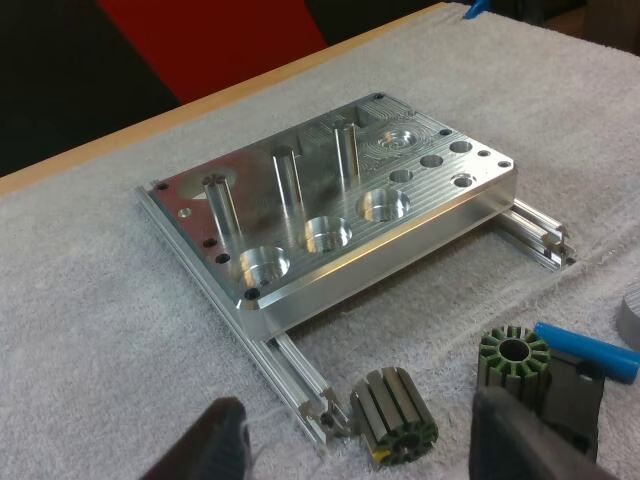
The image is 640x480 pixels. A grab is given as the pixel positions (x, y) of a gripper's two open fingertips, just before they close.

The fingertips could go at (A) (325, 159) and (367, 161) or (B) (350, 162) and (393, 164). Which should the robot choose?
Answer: A

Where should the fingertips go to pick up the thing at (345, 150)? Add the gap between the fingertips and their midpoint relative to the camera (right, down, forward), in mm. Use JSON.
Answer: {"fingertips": [[324, 161], [371, 155]], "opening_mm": 38, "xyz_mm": [12, -73, 483]}

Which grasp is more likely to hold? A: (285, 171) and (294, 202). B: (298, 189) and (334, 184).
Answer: A

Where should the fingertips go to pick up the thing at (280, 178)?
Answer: [[265, 191], [312, 182]]

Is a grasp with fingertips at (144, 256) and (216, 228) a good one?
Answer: No

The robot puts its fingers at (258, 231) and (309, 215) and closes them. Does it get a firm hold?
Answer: No

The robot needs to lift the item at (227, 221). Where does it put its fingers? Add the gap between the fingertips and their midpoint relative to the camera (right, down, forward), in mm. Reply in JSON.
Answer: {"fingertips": [[198, 222], [249, 208]], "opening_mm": 38, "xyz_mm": [-79, -26, 443]}

